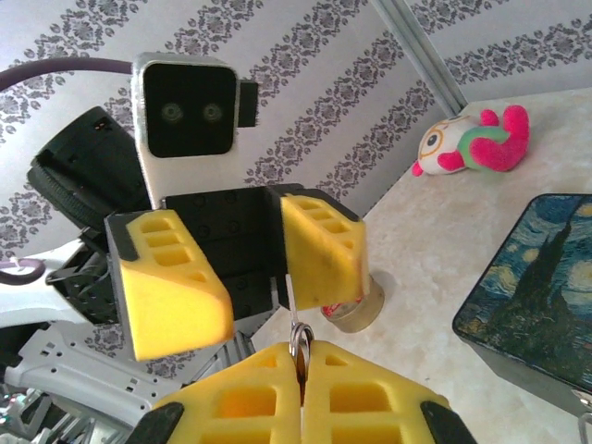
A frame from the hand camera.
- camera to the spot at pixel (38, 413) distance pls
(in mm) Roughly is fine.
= 1161
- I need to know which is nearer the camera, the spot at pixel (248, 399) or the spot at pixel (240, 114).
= spot at pixel (248, 399)
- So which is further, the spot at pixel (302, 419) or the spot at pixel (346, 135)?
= spot at pixel (346, 135)
